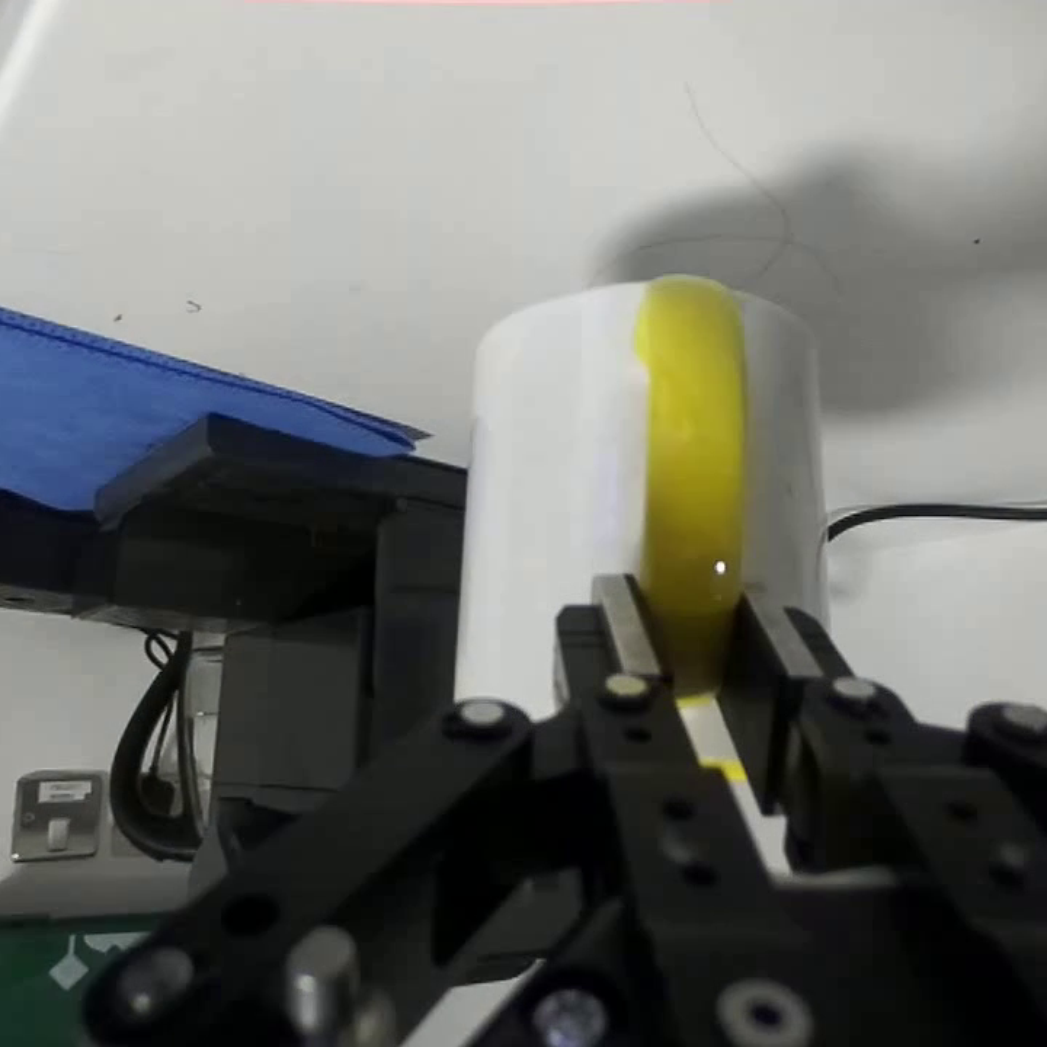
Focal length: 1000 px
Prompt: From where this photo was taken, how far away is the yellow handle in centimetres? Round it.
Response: 17

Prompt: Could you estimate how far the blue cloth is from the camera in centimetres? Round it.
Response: 44

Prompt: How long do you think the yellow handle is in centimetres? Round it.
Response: 7

